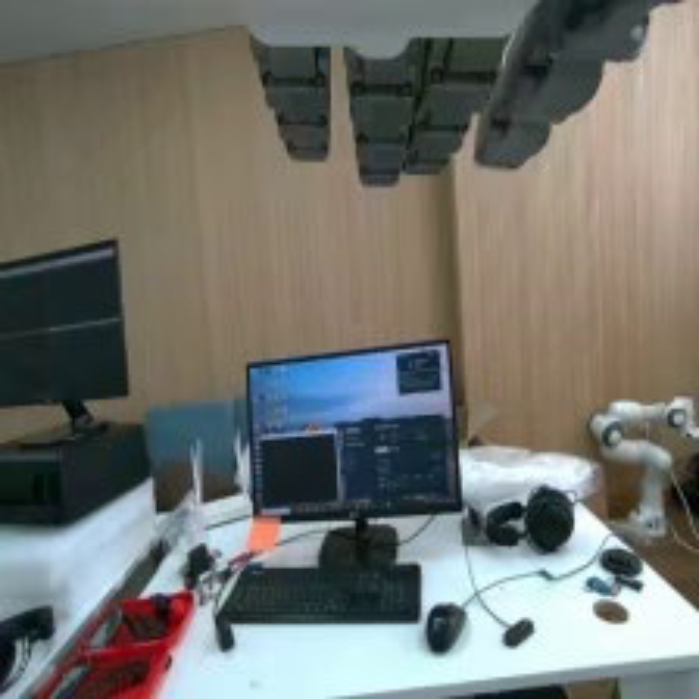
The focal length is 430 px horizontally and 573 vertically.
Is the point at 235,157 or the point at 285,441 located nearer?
the point at 285,441

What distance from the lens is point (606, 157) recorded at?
263.4 cm

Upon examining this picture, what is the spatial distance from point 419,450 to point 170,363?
7.468 ft

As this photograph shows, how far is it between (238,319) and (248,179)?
698 mm

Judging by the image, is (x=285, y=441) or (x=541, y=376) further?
(x=541, y=376)

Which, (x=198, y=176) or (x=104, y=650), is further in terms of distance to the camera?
(x=198, y=176)

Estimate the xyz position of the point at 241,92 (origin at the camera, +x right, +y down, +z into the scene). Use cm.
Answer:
(-73.1, -126.1, 277.7)

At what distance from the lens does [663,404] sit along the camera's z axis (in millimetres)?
2555

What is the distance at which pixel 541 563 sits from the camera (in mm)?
995

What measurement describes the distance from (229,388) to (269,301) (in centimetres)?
52.2

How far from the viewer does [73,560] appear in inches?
40.94

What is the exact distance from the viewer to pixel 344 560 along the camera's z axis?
1086 millimetres

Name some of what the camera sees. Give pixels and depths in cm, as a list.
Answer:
- desk (360, 656): 80.8 cm

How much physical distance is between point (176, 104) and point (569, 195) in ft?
8.298

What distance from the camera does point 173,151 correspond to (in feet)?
9.214

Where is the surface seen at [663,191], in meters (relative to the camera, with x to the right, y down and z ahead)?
(1.932, -0.738, 2.649)

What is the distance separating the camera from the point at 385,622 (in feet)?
2.901

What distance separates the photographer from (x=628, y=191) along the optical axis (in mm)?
2646
